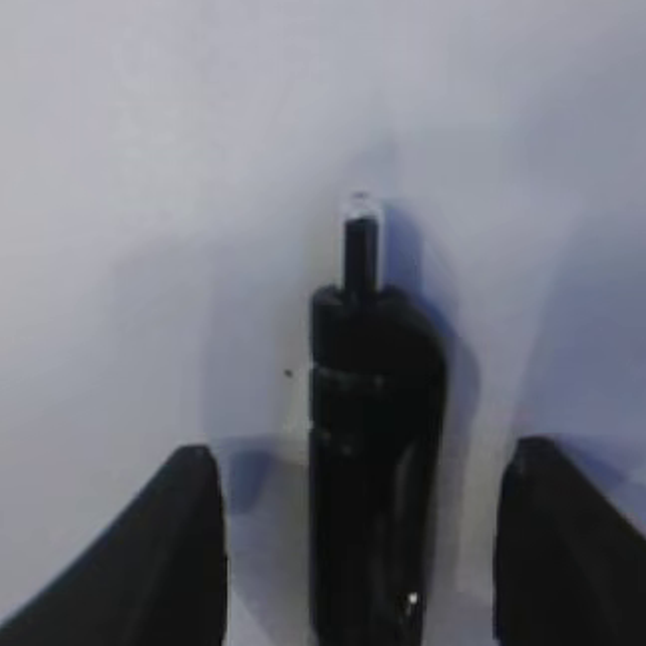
Horizontal and vertical move so the jaws point at the pen at (377, 383) (cm)? Use signs: + is right and up.
0.2, 1.5

